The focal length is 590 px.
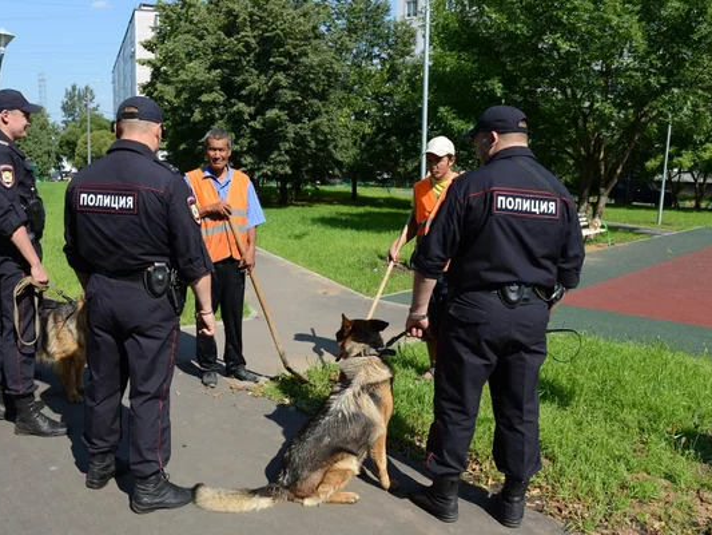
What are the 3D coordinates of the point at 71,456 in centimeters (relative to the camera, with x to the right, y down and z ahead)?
(-185, 123, 377)

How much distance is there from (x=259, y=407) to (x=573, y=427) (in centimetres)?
239

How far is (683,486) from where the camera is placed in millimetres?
3572

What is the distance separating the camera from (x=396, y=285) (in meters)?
9.76

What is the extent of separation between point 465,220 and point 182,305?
64.0 inches

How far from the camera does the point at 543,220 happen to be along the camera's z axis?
298 cm

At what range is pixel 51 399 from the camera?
4793 millimetres

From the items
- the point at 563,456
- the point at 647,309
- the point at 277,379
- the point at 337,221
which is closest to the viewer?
the point at 563,456

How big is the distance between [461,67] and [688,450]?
14661mm

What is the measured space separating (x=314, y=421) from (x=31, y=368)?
219 cm

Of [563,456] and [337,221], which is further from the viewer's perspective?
[337,221]

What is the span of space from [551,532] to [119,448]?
9.07 feet

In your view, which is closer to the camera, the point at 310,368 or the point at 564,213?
the point at 564,213

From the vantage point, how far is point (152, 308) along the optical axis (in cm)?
308

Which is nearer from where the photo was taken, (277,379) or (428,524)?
(428,524)

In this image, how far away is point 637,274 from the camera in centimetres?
1188

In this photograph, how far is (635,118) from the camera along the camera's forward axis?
17.1 meters

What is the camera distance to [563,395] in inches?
192

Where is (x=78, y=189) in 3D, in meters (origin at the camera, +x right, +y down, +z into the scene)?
(-1.47, -0.41, 3.06)

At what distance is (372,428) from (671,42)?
1615cm

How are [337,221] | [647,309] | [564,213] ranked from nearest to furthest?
1. [564,213]
2. [647,309]
3. [337,221]

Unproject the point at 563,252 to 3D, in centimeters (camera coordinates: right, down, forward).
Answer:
(113, -8, 320)

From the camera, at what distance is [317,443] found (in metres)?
3.24
